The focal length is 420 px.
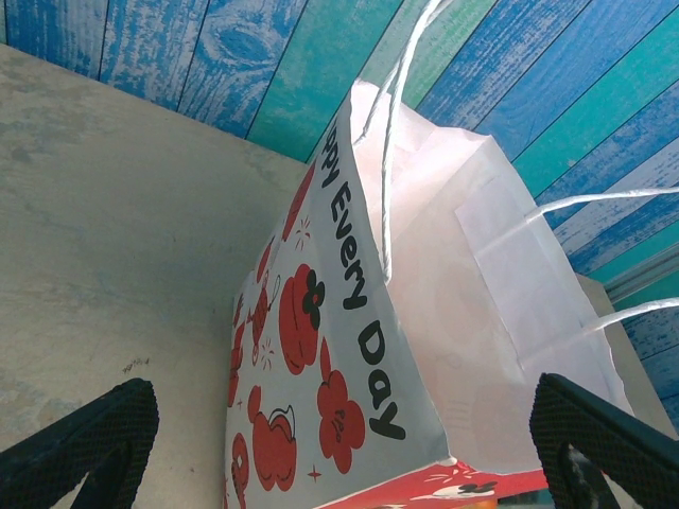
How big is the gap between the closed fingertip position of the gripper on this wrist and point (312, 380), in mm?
104

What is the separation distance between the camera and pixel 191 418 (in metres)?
0.337

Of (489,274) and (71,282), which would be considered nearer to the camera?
(489,274)

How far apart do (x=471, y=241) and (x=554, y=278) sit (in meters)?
0.066

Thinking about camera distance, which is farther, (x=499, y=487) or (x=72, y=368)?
(x=72, y=368)

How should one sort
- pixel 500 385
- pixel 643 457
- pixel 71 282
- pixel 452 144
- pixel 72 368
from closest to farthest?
pixel 643 457 < pixel 500 385 < pixel 452 144 < pixel 72 368 < pixel 71 282

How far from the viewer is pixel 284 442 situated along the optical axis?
213mm

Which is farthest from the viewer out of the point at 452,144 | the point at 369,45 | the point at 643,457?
the point at 369,45

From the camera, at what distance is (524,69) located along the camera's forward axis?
53.0 centimetres

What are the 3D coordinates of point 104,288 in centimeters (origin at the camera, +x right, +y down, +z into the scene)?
(-20.8, 3.0, 36.1)

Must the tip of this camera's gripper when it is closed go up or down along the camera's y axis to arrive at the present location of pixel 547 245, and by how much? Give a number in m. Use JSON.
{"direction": "up", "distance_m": 0.039}

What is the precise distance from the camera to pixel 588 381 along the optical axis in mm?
206

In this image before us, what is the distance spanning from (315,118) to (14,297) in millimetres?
399

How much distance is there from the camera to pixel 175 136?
50.4cm

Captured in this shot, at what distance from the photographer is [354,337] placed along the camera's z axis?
0.167 meters

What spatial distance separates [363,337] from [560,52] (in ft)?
1.728

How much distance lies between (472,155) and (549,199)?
1.661 ft

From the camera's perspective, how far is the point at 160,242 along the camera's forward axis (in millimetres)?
414

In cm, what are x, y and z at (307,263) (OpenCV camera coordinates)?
(-1.8, 0.4, 21.7)

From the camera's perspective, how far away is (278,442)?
220 mm

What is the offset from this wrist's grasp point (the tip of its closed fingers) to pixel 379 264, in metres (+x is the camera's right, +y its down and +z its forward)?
(0.014, -0.030, 0.063)

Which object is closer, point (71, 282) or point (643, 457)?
point (643, 457)

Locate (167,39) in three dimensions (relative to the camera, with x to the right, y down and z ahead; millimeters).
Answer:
(-204, -251, 479)

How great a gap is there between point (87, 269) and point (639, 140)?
74.7cm

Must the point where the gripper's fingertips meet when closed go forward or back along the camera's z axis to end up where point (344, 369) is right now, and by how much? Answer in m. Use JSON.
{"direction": "forward", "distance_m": 0.075}

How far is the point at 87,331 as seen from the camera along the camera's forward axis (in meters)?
0.335

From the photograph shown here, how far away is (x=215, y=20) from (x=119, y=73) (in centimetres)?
14.3
